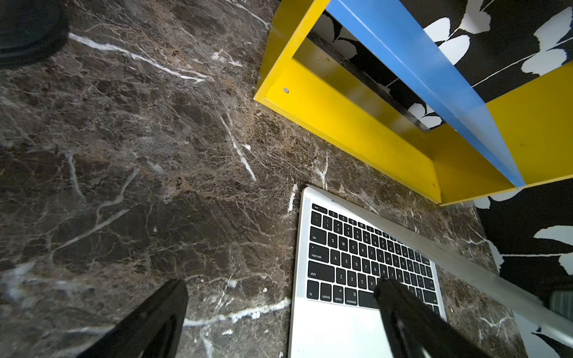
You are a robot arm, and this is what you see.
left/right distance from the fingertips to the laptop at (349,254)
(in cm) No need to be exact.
Right: 9 cm.
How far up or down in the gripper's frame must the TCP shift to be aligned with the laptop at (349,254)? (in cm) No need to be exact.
Down: 12 cm.
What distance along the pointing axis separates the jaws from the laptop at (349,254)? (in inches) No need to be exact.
5 in.
